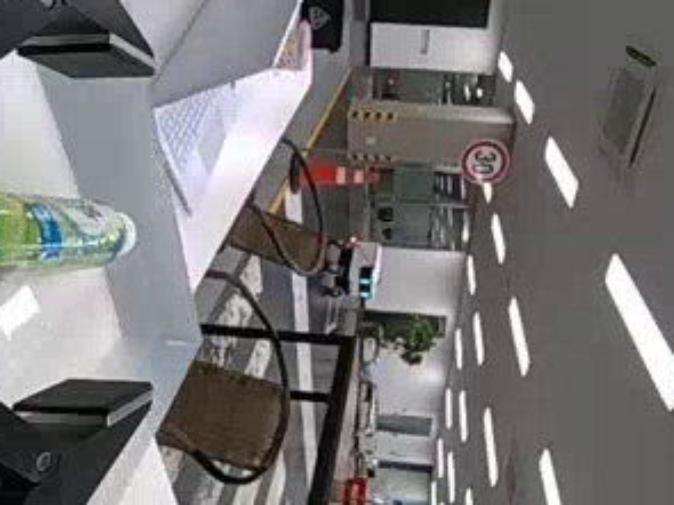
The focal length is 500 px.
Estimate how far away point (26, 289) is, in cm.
38.1
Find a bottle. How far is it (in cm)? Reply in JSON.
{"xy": [35, 236], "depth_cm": 30.3}
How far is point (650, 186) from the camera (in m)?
3.427
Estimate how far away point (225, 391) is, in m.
1.598
